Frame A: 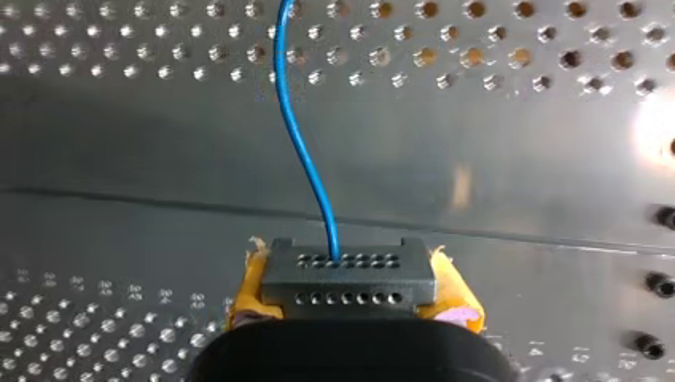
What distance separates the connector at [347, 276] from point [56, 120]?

23.0 centimetres

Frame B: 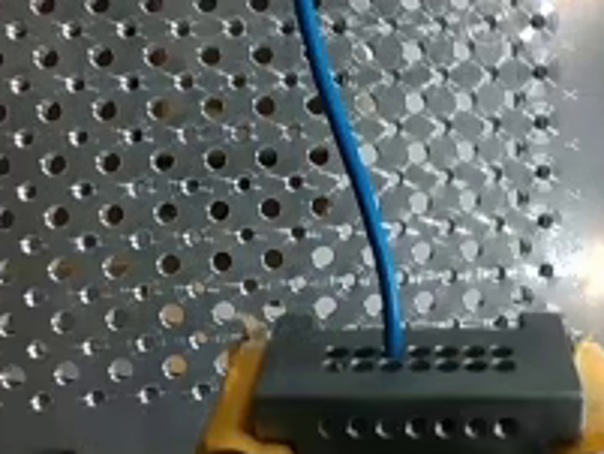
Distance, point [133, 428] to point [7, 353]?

5.5 centimetres

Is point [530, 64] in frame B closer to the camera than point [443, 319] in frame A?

no

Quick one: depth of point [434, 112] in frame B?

35.7 centimetres

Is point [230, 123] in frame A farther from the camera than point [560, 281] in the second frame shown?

no

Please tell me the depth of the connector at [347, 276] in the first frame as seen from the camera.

11.3 centimetres

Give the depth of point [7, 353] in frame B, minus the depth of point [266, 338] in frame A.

27.9 centimetres

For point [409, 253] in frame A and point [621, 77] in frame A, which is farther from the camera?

point [621, 77] in frame A

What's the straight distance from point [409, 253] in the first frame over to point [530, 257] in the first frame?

12.4 centimetres

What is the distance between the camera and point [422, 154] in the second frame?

36.1 centimetres

